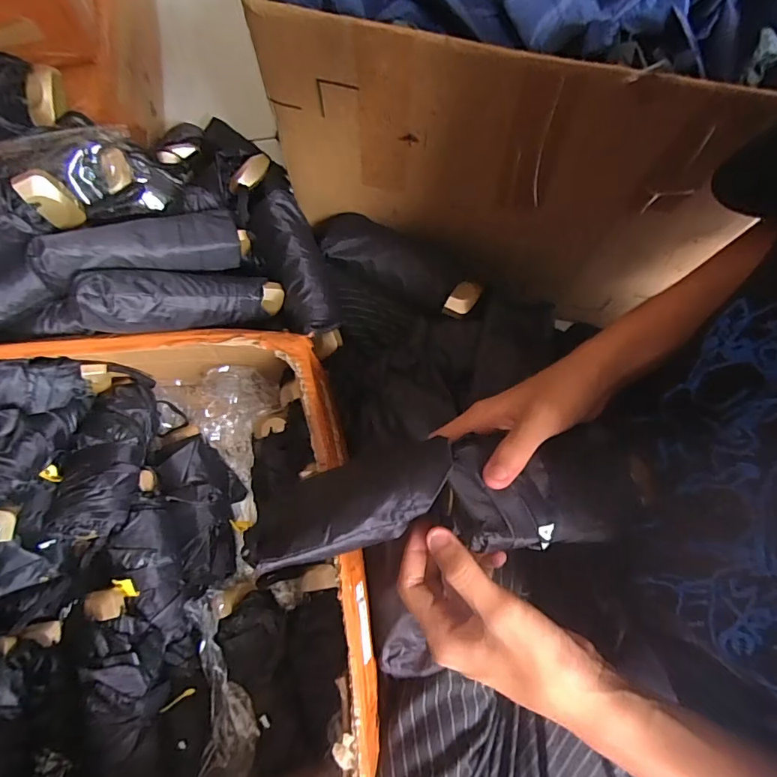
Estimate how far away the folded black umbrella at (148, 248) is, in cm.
41.3
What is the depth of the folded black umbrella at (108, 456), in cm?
47.3
